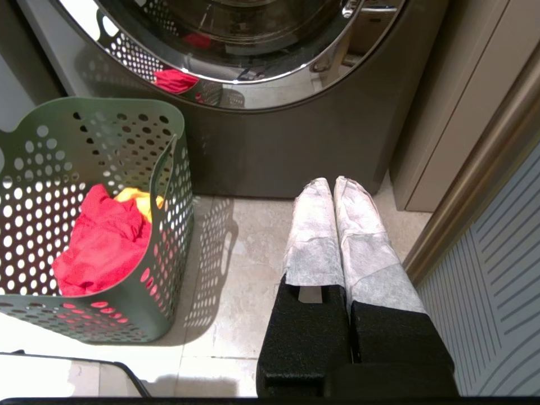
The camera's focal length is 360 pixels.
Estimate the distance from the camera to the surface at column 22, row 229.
25.2in
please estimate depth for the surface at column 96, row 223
29.4in
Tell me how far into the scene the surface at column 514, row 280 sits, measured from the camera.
10.9in
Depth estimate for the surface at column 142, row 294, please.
21.2in
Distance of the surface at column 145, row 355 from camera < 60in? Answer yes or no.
yes
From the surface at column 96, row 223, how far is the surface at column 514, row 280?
28.2in
